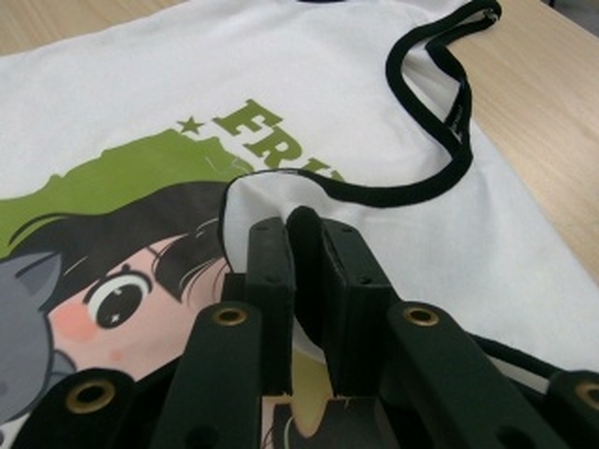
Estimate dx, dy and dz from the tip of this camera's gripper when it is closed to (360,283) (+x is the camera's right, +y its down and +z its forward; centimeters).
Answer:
(1.3, 0.4, -3.6)

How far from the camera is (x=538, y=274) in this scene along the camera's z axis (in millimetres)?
188

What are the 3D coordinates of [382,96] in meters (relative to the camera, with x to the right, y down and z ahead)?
(0.048, -0.074, 0.241)

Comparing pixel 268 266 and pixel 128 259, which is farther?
pixel 128 259

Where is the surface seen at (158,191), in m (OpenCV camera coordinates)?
(-0.061, -0.014, 0.170)

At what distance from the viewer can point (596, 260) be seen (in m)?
0.213

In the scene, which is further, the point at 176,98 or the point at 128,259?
the point at 176,98

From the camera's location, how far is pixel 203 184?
0.584ft

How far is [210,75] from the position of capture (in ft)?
0.719

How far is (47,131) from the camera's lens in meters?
0.174

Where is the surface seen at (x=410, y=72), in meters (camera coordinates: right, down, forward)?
(0.069, -0.096, 0.263)

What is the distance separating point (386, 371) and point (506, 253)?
0.144 metres

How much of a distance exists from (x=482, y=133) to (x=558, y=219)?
62 millimetres

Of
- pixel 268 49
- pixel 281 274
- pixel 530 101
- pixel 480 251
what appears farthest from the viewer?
pixel 530 101

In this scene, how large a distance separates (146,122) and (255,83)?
2.61 inches

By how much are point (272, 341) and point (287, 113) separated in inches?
6.47

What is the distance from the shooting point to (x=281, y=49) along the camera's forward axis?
0.246 metres

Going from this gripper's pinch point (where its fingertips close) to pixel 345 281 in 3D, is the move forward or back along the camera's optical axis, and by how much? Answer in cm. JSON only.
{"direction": "back", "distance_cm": 3.6}

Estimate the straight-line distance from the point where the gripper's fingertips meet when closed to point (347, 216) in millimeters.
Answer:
76

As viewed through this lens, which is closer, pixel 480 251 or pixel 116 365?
pixel 116 365

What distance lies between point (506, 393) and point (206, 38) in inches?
9.40

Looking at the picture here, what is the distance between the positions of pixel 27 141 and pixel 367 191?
0.512ft

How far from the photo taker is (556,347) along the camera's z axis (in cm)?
17.0

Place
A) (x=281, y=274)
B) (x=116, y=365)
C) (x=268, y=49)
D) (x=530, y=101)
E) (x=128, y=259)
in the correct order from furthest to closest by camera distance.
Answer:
1. (x=530, y=101)
2. (x=268, y=49)
3. (x=128, y=259)
4. (x=116, y=365)
5. (x=281, y=274)

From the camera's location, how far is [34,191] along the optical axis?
0.515 feet

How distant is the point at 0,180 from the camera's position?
0.156m

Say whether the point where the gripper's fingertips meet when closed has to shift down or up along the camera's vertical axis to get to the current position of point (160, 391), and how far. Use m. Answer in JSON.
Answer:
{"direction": "down", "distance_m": 0.019}
